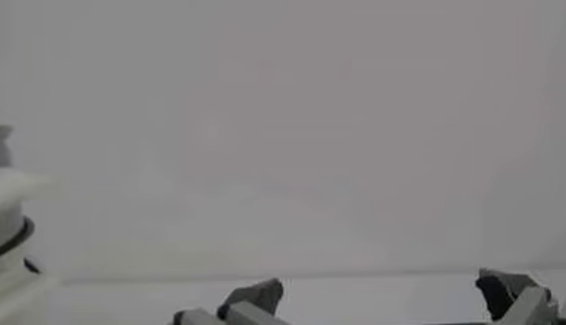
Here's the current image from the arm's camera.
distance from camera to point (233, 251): 640 mm.
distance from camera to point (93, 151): 653 mm.
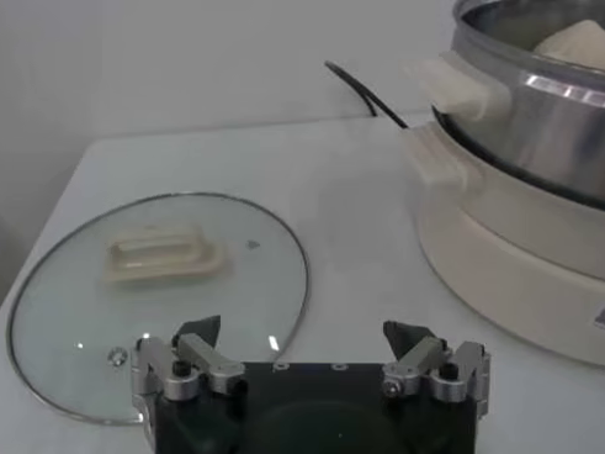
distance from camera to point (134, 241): 366 mm.
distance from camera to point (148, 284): 390 mm.
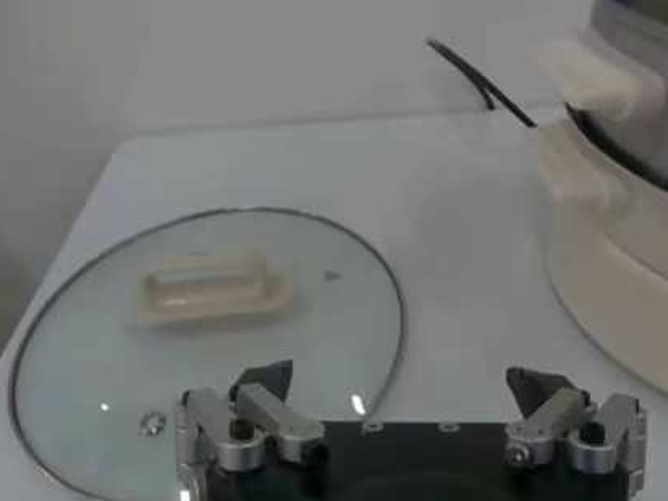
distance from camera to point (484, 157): 585 mm.
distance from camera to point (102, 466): 330 mm.
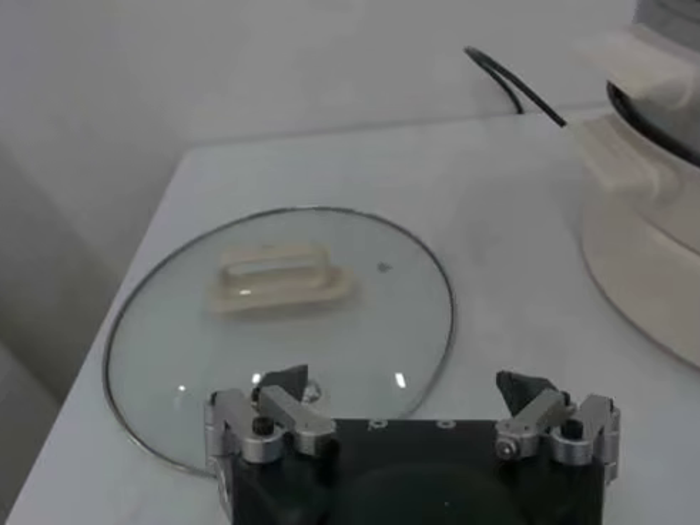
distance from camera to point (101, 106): 602 mm.
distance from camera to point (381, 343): 365 mm.
